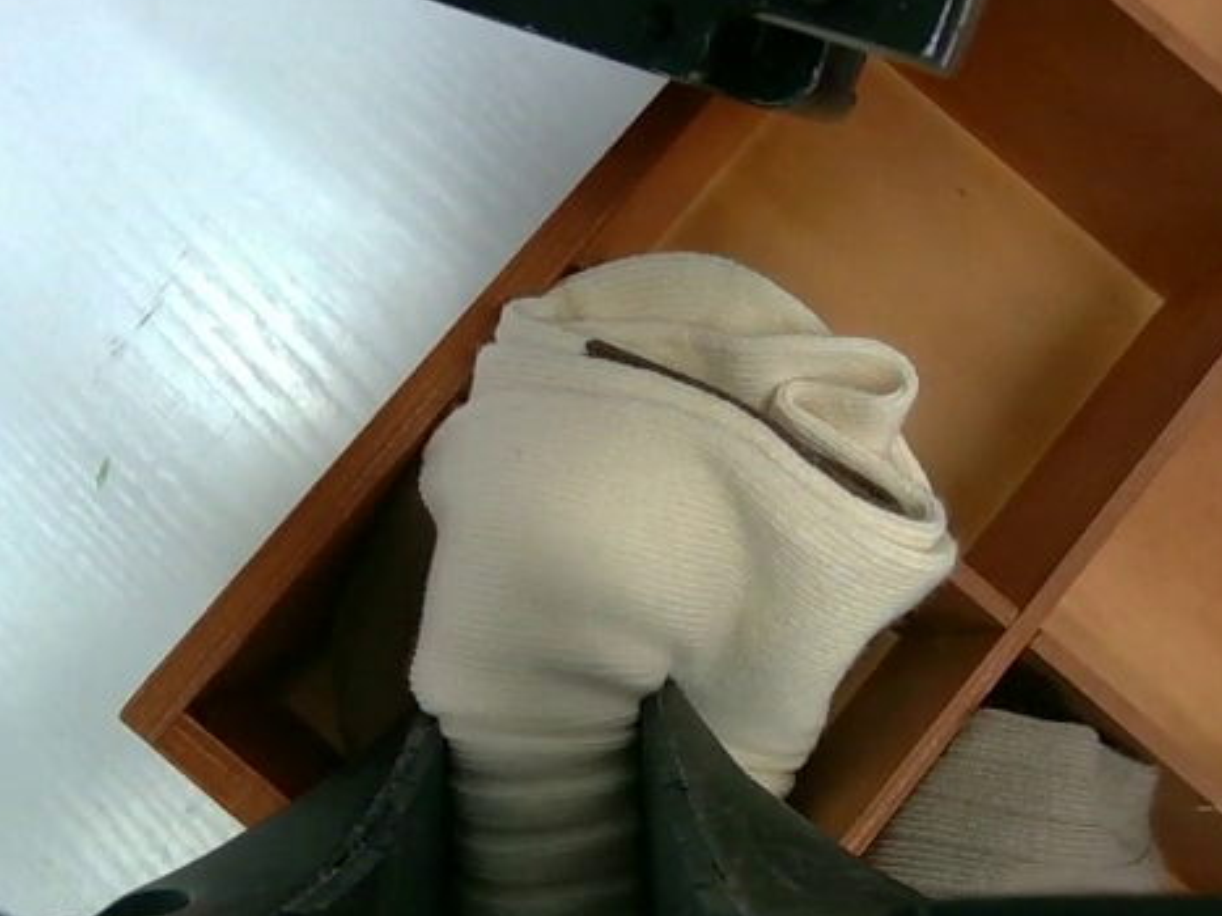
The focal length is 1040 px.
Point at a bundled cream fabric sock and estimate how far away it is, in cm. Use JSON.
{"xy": [665, 514], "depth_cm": 12.6}
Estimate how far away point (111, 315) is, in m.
0.189
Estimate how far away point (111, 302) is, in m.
0.189
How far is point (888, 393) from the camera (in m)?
0.136
